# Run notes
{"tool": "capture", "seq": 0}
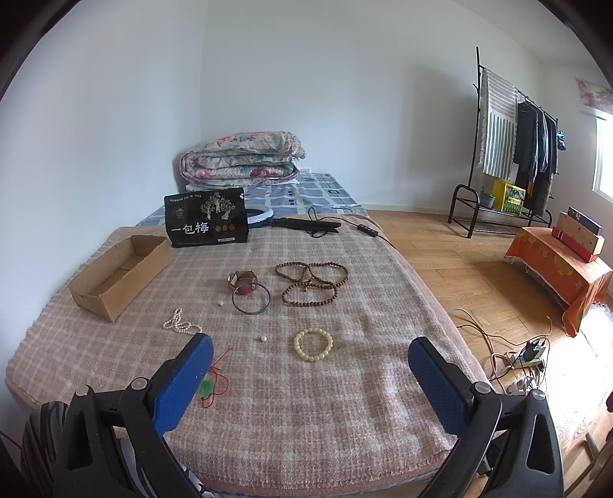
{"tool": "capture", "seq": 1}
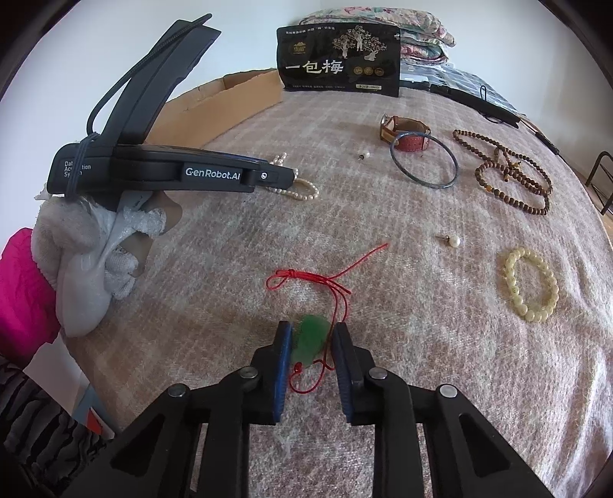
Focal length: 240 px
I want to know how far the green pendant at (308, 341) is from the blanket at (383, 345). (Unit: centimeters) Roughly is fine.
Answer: 4
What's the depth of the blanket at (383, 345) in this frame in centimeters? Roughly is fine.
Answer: 11
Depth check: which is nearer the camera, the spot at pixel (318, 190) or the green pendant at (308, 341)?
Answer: green pendant at (308, 341)
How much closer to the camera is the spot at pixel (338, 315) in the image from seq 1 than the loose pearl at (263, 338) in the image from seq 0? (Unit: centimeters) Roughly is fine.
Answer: 22
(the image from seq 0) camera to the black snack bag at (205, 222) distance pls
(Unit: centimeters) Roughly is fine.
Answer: 59
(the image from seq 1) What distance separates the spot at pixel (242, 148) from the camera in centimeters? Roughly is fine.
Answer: 24
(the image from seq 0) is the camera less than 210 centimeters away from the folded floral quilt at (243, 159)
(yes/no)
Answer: Yes.
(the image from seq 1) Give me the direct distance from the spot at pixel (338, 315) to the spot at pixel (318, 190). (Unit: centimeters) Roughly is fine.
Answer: 10
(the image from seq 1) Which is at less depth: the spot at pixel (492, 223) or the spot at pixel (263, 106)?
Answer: spot at pixel (492, 223)
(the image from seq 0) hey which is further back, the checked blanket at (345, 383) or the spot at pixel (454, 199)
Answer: spot at pixel (454, 199)
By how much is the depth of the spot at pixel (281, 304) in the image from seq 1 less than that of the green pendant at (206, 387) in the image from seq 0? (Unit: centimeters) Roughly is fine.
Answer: 13
